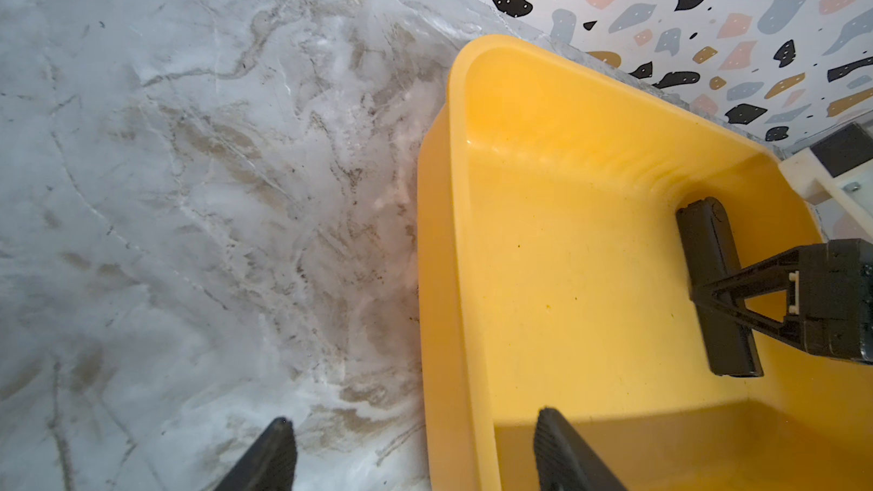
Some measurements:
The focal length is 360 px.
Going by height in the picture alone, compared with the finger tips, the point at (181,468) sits lower.
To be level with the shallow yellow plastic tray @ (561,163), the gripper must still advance 18.7 centimetres.
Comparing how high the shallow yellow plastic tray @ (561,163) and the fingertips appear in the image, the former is higher.
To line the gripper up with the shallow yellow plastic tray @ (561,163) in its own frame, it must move 0.9 centimetres up.
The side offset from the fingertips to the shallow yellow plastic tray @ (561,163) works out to 10.9 centimetres to the right.
